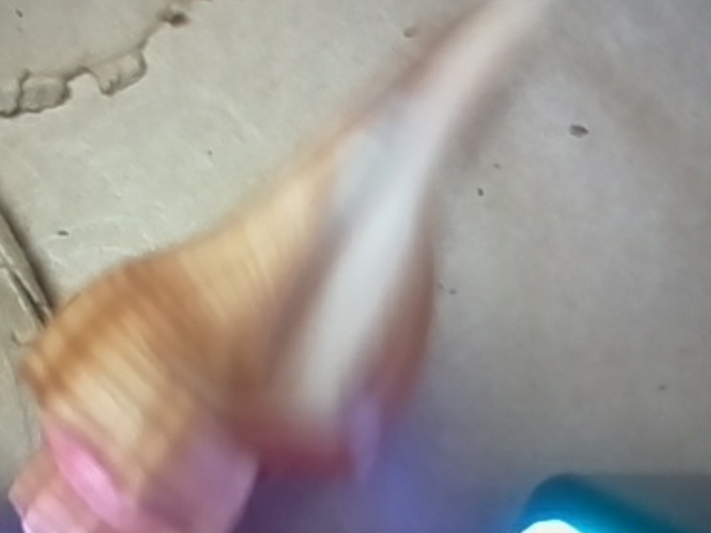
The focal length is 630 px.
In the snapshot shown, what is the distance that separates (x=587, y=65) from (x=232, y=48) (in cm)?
4.5

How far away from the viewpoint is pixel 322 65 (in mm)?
82

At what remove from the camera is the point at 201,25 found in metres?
0.082

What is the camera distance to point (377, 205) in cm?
7.8

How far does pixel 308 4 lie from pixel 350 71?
0.035 ft

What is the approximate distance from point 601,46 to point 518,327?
37 mm

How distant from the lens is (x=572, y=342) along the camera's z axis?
81 millimetres

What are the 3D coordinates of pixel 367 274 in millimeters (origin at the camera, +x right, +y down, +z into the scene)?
(2, 1, 76)

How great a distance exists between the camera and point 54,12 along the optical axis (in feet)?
0.263

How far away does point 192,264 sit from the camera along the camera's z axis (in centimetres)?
7.0

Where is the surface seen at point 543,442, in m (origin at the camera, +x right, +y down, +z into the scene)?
(0.023, 0.021, 0.079)

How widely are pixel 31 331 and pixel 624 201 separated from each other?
0.075m

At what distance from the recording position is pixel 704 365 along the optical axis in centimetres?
8.2

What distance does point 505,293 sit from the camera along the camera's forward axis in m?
0.081

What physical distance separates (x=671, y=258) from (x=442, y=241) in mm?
28

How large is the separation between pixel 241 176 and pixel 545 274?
39 millimetres

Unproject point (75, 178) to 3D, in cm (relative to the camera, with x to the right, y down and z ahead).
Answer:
(-3.6, -1.2, 7.8)

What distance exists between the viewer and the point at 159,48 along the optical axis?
0.266 feet
